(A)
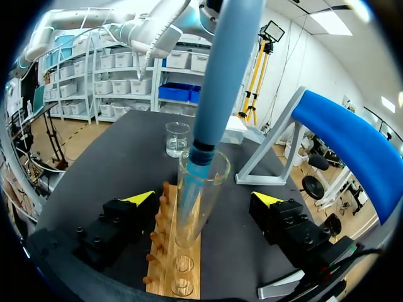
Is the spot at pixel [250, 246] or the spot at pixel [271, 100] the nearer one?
the spot at pixel [250, 246]
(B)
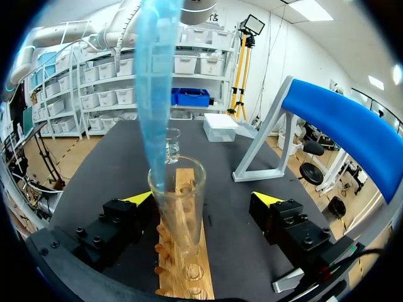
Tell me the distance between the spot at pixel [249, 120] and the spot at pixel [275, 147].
approximately 0.76m
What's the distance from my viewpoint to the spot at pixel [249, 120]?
approximately 2.49m
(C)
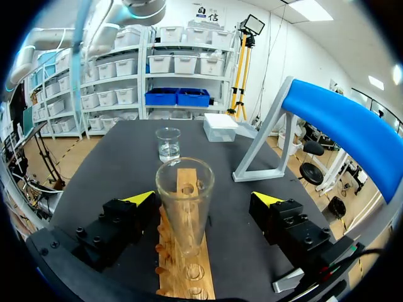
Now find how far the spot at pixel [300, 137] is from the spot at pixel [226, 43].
approximately 2.35m
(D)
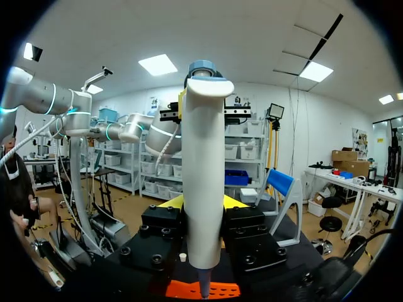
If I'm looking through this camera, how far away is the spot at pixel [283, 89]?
approximately 2.48m
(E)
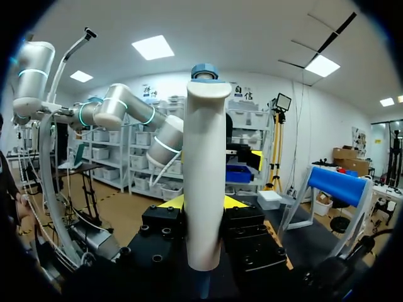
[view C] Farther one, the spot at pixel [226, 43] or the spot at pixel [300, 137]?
the spot at pixel [300, 137]
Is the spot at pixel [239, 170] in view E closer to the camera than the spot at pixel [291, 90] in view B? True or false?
false
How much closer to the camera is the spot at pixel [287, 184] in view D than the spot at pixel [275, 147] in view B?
1.71m
